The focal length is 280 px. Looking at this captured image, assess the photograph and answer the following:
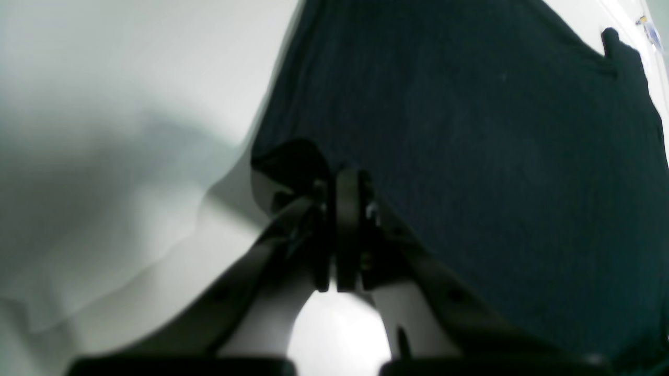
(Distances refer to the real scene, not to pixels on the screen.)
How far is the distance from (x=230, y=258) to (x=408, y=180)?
0.436 feet

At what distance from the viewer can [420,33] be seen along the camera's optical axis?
0.27 m

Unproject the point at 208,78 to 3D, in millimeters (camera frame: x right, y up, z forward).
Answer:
(-85, 73, 184)

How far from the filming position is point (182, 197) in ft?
0.54

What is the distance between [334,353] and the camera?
0.576 ft

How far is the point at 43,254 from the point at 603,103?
1.849ft

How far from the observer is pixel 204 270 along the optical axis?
15.9cm

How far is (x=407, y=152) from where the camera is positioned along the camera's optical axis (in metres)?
0.22

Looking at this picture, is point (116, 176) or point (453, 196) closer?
point (116, 176)

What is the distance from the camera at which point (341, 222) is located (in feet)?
0.32

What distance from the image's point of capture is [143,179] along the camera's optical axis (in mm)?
159

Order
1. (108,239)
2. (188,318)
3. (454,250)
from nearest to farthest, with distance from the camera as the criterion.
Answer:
(188,318), (108,239), (454,250)

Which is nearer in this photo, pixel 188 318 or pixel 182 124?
pixel 188 318

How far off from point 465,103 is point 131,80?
0.876ft

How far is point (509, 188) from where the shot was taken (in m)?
0.25

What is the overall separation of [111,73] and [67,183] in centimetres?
6.8

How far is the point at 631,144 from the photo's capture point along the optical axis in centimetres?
37.0

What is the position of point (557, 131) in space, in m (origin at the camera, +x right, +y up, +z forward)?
(0.230, 0.063, 0.298)

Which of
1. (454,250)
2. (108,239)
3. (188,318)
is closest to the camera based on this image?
(188,318)

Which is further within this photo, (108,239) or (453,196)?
(453,196)

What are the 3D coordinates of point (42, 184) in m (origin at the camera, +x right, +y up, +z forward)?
(-0.152, 0.004, 0.142)

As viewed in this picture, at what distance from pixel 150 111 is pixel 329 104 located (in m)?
0.12

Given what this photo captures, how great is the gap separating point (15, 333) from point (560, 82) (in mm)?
510
